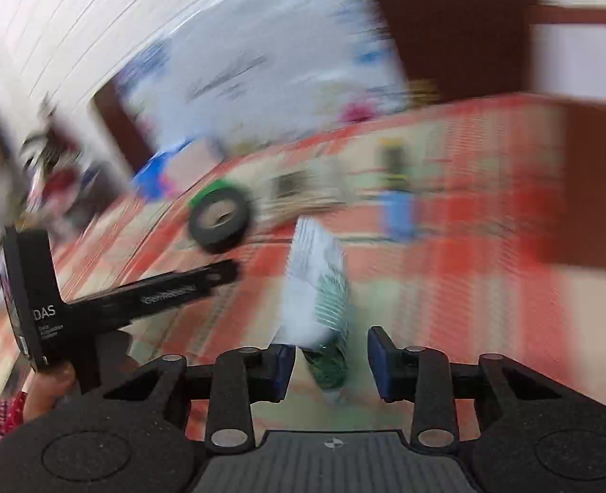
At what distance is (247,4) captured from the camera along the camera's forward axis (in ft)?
1.260

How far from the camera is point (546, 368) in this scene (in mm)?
129

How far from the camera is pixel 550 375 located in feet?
0.411

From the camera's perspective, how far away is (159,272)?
14.66 inches

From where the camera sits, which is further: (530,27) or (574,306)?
(530,27)

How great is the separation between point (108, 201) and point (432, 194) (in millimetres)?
813

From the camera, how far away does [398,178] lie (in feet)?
0.960

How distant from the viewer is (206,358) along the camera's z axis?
23.8cm

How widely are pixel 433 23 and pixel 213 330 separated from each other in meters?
0.384

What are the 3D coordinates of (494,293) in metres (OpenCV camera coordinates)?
(0.106, 0.026, 0.175)

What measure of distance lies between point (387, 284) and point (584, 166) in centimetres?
13.7

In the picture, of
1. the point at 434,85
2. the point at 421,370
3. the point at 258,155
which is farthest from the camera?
the point at 258,155

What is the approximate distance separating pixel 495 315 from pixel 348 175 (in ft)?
0.692

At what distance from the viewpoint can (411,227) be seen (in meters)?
0.246

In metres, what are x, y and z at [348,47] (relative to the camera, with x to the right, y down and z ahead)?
(0.052, -0.244, 0.383)

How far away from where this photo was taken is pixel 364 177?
324 millimetres

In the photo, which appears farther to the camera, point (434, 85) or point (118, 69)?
point (118, 69)

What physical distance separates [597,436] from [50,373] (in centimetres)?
24.6

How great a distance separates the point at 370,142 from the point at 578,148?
0.270 metres

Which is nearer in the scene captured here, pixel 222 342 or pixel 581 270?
pixel 581 270

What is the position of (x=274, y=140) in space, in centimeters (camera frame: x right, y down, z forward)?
(-4.5, -16.1, 52.4)

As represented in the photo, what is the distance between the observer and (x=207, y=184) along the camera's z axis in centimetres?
51.6

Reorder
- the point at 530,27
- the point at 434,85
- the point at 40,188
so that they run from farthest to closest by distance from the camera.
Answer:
the point at 40,188 > the point at 434,85 > the point at 530,27
